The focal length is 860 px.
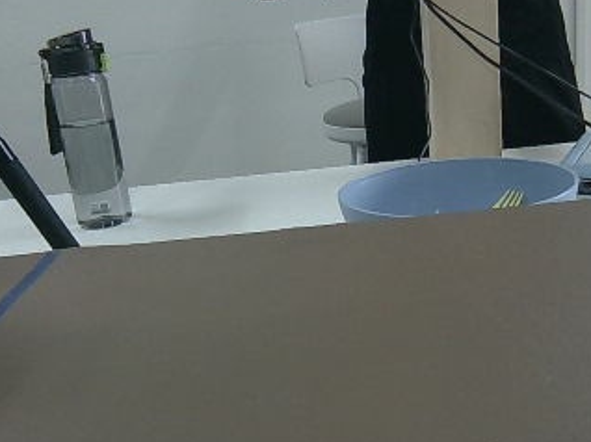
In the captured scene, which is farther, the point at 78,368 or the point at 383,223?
the point at 383,223

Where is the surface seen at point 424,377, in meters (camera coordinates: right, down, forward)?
(0.057, 0.069, 0.372)

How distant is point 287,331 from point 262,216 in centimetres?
62.7

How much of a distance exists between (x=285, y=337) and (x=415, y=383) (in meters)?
0.09

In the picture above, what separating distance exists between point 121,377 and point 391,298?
15.0 cm

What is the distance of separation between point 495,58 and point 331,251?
0.69 metres

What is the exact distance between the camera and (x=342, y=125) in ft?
6.33

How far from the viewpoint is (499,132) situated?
118.5 centimetres

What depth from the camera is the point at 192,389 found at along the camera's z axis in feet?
1.27

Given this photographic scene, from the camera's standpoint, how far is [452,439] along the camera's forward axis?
31.9 centimetres

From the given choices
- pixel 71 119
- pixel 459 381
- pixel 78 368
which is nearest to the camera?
pixel 459 381

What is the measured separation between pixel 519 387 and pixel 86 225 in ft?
2.70

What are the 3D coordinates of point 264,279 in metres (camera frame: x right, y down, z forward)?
(-0.018, 0.035, 0.523)

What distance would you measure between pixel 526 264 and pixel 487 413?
0.18 m

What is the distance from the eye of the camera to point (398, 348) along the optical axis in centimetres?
40.3

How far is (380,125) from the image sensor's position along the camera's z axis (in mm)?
1550

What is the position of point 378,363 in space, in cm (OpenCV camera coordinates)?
(3.8, 6.5, 39.0)

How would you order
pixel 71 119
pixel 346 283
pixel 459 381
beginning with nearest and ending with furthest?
pixel 459 381, pixel 346 283, pixel 71 119

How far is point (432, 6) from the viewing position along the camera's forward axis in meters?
1.14

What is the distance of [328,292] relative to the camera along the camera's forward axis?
48.9 centimetres

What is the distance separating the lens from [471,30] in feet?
3.54

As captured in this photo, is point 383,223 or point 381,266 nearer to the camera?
point 381,266

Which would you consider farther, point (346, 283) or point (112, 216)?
point (112, 216)
